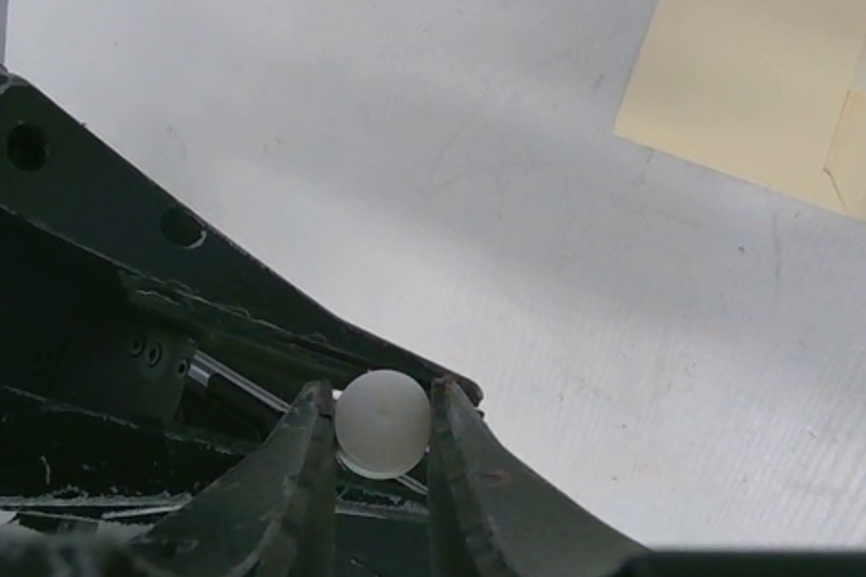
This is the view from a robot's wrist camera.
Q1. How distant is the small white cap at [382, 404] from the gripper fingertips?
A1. 12 mm

